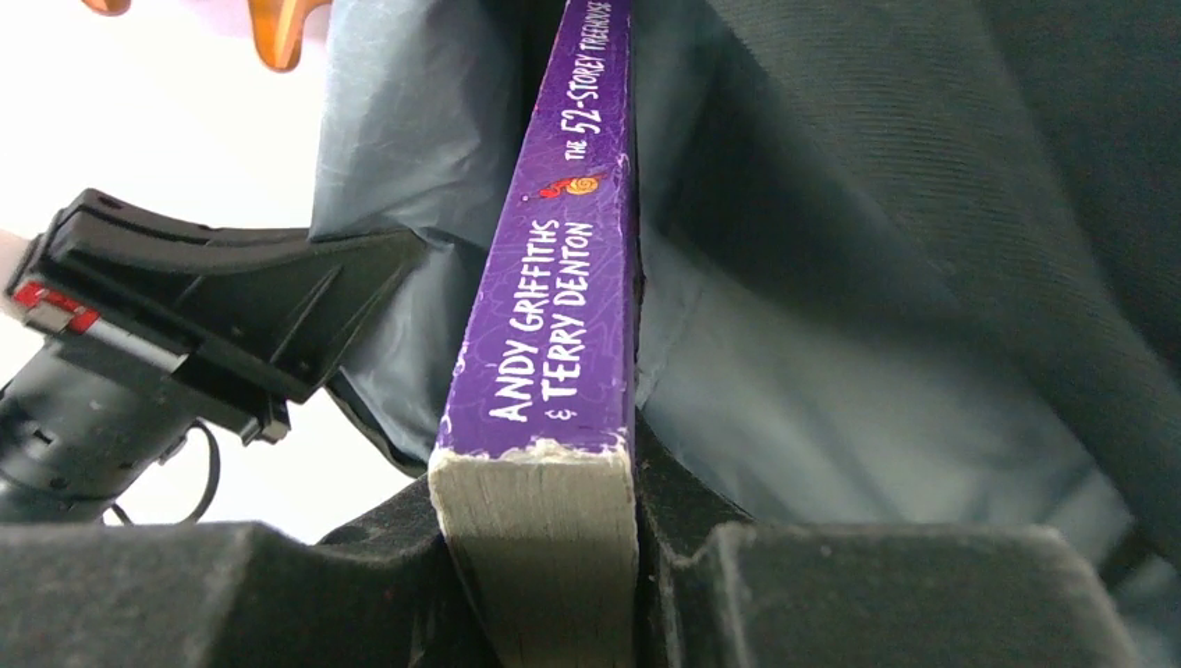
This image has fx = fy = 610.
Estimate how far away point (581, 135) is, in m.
0.12
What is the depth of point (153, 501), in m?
0.67
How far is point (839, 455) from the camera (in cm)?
25.7
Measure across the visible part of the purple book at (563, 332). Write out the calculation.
Actual size: about 2.2 cm
Endpoints: (467, 332), (634, 333)
Apparent size = sqrt((634 - 467)^2 + (333 - 332)^2) = 167 px
